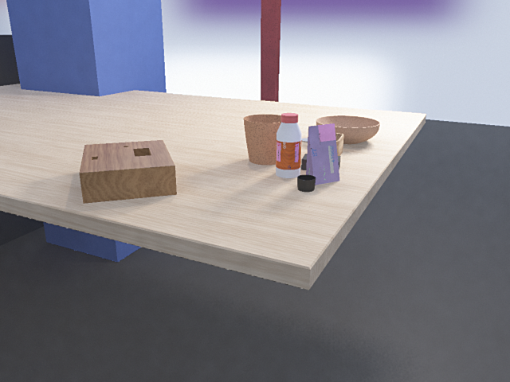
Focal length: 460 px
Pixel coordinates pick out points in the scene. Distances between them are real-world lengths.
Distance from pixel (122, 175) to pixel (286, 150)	27.8 cm
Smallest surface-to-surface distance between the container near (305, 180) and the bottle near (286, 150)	4.6 cm
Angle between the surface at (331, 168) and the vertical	16 deg
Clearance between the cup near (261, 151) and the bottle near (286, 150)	3.1 cm
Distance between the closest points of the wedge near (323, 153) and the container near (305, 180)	1.2 cm
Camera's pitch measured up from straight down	70 deg
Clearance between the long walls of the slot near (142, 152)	2.7 cm
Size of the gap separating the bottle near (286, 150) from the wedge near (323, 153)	2.3 cm
